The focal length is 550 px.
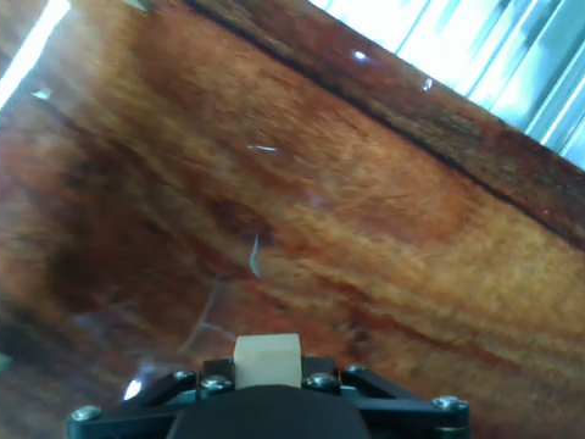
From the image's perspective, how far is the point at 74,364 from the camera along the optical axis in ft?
1.827

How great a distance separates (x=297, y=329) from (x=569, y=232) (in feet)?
0.915

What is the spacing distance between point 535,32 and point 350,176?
220mm

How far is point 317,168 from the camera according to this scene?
0.540m

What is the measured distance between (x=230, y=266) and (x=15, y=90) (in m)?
0.276

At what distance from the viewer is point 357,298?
1.796 ft

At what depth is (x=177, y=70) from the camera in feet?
1.761

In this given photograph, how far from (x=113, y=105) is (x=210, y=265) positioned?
0.605 feet

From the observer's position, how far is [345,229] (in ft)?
1.783

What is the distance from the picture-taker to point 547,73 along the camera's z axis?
0.532 metres

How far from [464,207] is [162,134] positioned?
30.4cm

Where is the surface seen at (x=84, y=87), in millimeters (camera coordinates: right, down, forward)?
(-205, -131, 539)

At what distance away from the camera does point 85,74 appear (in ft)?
1.767

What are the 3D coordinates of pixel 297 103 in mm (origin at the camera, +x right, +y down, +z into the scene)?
(5, -114, 536)

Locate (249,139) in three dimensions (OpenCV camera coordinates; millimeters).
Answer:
(-43, -79, 540)

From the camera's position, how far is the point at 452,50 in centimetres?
53.2

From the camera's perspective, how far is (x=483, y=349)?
54.8cm

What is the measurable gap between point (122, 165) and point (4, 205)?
0.127 metres
